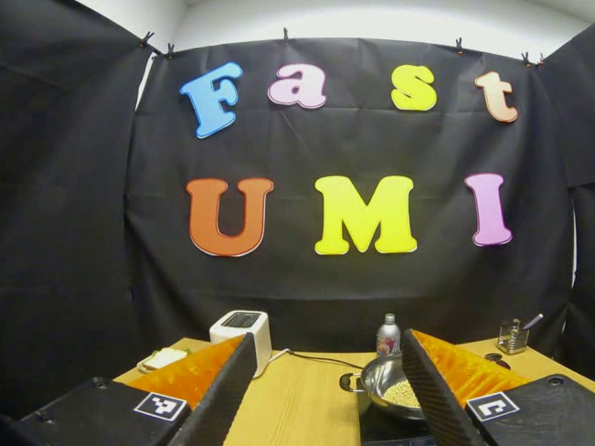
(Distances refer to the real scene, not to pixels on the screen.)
Distance from point 269,124 to point 144,111? Tell me briefly.
=> Around 52.3 cm, point to point.
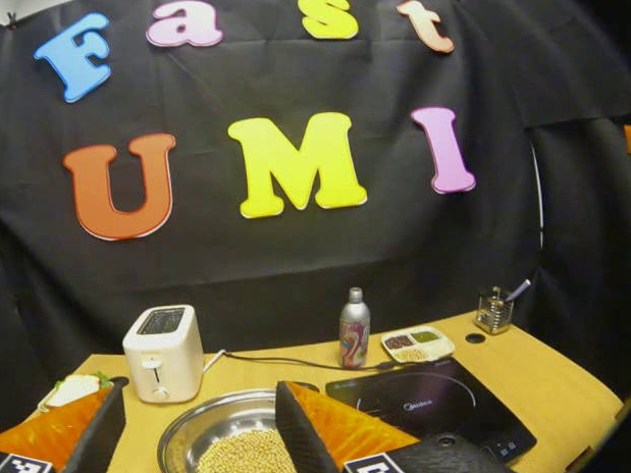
Distance from point 124,83 to point 38,333? Tell me briefly.
=> Around 82.4 cm, point to point.
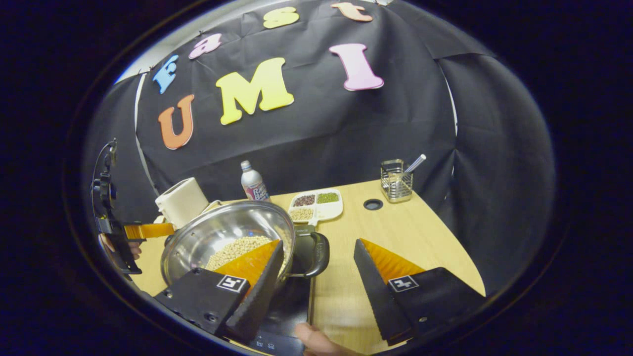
Distance from point 238,228 to point 402,272? Tell me briefly.
=> Around 31.5 cm, point to point.
